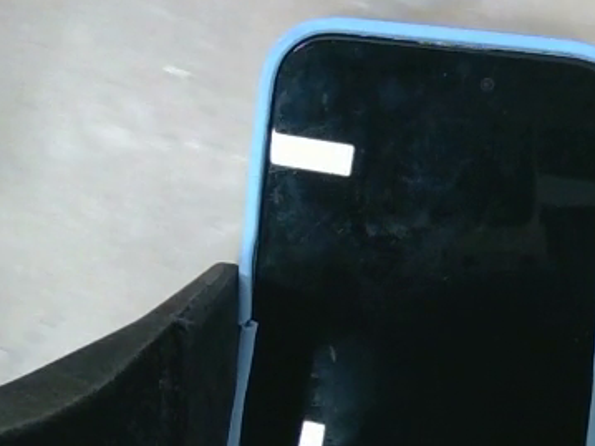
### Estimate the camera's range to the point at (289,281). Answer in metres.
About 0.144 metres from the camera.

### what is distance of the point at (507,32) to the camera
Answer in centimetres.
Depth: 14.7 centimetres.

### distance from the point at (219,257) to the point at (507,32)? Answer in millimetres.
Roughly 78 millimetres in a straight line.

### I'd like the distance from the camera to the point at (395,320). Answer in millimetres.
The depth is 141 millimetres.

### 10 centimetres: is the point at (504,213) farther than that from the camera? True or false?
True.

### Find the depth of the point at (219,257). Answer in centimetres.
The point at (219,257) sits about 16.0 centimetres away.

